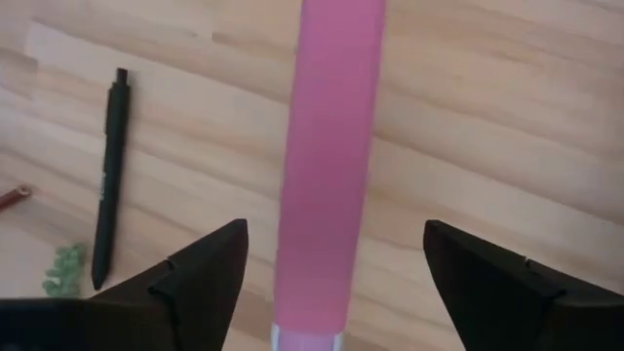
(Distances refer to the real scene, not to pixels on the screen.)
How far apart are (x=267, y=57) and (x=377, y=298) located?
0.156m

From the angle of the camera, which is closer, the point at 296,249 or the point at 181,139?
the point at 296,249

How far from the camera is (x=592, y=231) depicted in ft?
0.541

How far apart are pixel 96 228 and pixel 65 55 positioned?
0.380ft

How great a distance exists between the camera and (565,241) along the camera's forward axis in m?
0.167

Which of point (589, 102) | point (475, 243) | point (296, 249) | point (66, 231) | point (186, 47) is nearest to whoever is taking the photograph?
point (475, 243)

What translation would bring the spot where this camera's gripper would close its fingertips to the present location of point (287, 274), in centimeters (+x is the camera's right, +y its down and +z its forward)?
(-2.0, 2.1, 1.9)

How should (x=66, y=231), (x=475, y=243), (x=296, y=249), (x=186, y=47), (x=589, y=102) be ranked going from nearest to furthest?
(x=475, y=243) → (x=296, y=249) → (x=589, y=102) → (x=186, y=47) → (x=66, y=231)

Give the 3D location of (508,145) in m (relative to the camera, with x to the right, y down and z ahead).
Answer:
(0.106, -0.017, 0.168)

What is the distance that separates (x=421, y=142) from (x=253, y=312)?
0.475 feet

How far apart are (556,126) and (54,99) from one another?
0.998ft

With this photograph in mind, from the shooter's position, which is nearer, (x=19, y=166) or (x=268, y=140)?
(x=268, y=140)

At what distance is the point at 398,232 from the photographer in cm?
18.1

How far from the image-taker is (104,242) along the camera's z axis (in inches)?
8.11

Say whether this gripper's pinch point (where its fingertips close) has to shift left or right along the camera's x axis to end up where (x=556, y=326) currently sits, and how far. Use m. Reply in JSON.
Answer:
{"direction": "right", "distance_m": 0.035}

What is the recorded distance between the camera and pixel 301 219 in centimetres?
11.9

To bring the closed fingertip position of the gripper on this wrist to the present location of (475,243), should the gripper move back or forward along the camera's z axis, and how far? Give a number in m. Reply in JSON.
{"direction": "back", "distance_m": 0.023}

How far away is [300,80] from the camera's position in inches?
4.28

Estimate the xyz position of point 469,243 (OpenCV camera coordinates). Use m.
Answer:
(0.044, 0.018, 0.086)

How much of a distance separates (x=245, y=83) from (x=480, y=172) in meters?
0.142

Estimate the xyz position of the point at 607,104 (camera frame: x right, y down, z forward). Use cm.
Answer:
(15.1, -3.7, 15.9)

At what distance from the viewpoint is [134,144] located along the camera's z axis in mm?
203

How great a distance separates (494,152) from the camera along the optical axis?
16.9cm

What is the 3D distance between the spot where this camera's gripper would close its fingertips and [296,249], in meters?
0.022

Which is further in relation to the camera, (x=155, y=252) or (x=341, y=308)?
(x=155, y=252)

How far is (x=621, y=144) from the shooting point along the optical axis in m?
0.159

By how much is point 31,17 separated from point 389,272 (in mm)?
281
